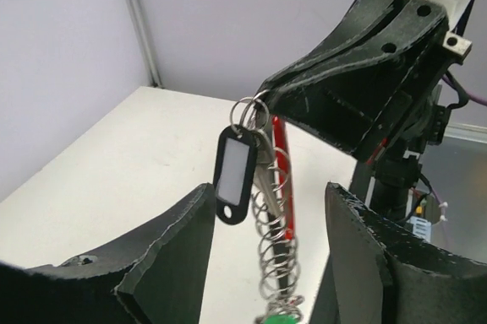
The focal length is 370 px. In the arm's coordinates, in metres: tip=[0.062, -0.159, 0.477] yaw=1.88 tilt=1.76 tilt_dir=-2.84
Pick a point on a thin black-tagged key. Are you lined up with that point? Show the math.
Thin black-tagged key: at (235, 165)
Where the gripper would land if lowered vertically: below the picture
Gap right in the picture: about -0.017 m
Gap up in the picture: about 0.021 m
Picture right, in the arm's axes = (cos(yaw), sin(yaw)) = (cos(1.88), sin(1.88)) = (-0.304, 0.953)
Picture up, in the arm's axes = (-sin(yaw), cos(yaw)) = (-0.953, -0.304)
Move = gap right * picture right + gap up * picture up = -0.017 * (-0.304, 0.953) + 0.021 * (-0.953, -0.304) = (-0.015, -0.023) m
Goal = tip + move = (0.062, -0.159) + (-0.015, -0.023) = (0.047, -0.182) m
Length of the move = sqrt((-0.015)^2 + (-0.023)^2) = 0.027 m
Lined up (within 0.02 m)? 0.027 >= 0.02, so no
